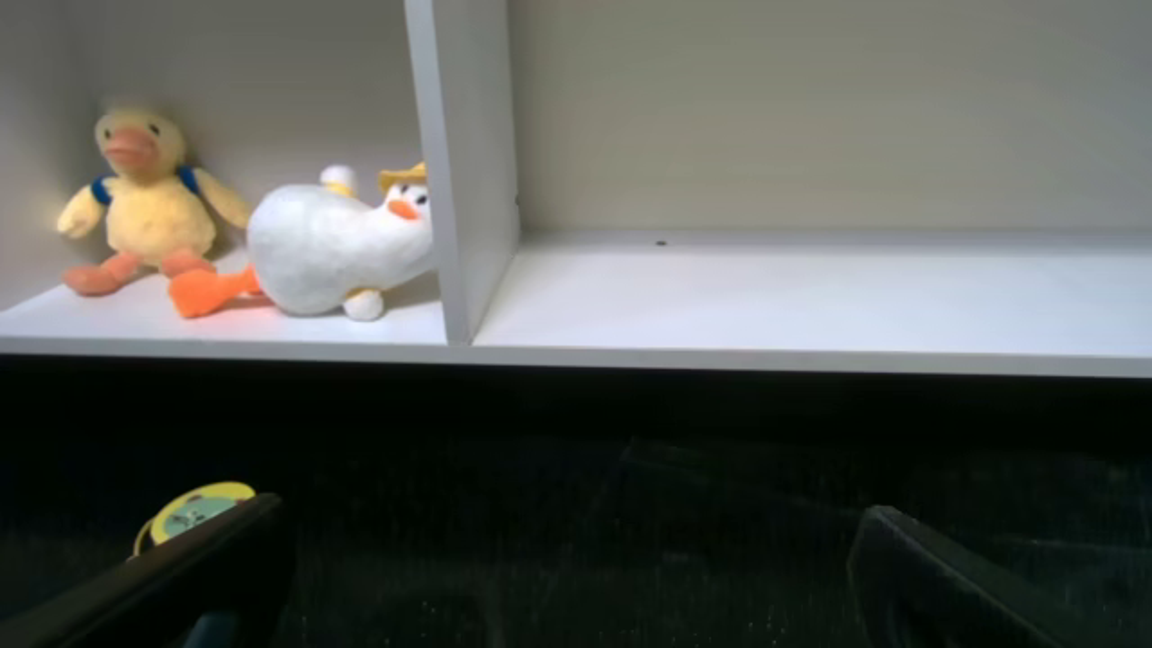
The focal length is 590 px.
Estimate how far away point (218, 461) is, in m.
0.379
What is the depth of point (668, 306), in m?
0.353
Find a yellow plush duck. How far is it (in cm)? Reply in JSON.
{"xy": [134, 198], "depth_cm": 39.9}
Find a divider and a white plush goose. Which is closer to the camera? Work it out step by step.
Divider: at (458, 171), depth ≈ 29.2 cm
White plush goose: at (333, 243), depth ≈ 33.3 cm
Depths: 29.2 < 33.3
Answer: divider
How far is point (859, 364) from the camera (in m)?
0.300
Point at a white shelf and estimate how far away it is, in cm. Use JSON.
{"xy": [812, 308], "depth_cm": 34.6}
